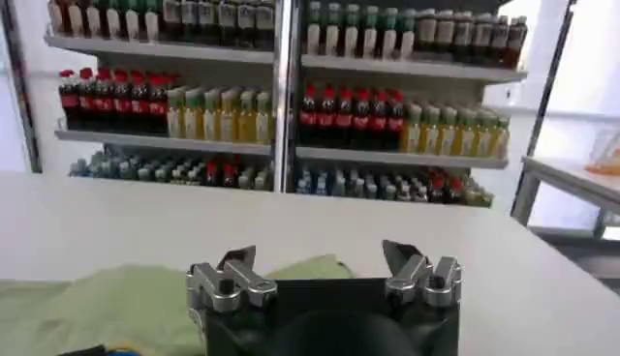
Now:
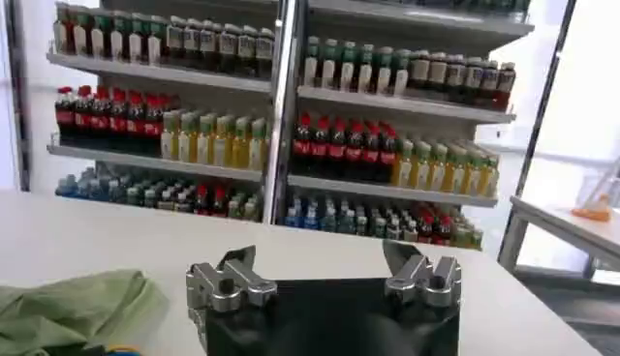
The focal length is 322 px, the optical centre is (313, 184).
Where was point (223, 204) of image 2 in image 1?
[233, 180]
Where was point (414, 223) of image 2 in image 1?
[424, 189]
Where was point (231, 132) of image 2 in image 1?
[236, 106]
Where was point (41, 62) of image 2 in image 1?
[39, 45]
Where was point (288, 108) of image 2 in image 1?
[292, 79]
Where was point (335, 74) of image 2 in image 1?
[339, 41]
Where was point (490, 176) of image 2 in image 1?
[501, 137]
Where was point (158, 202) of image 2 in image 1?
[169, 181]
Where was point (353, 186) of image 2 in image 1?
[362, 154]
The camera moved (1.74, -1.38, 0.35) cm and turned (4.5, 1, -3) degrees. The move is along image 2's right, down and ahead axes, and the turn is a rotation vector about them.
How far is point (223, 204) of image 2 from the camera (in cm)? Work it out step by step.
In image 1: (233, 180)
Lens distortion: small
Corrected for the turn = (233, 180) rotated by (-4.5, -1, 3) degrees = (227, 201)
Shift in x = 227 - 223 = 4 px, too small to triangulate
Estimated depth ~ 137.4 cm
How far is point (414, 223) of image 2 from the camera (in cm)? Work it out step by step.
In image 1: (424, 189)
Lens distortion: small
Corrected for the turn = (424, 189) rotated by (-4.5, -1, 3) degrees = (417, 220)
Shift in x = 417 - 414 = 3 px, too small to triangulate
Estimated depth ~ 139.5 cm
